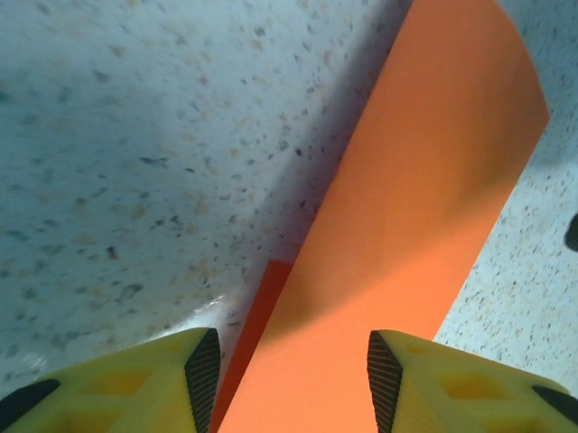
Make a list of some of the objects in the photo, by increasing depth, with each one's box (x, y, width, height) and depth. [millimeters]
orange folded paper: [219, 0, 329, 433], 124 mm
black object: [564, 214, 14, 38], 127 mm

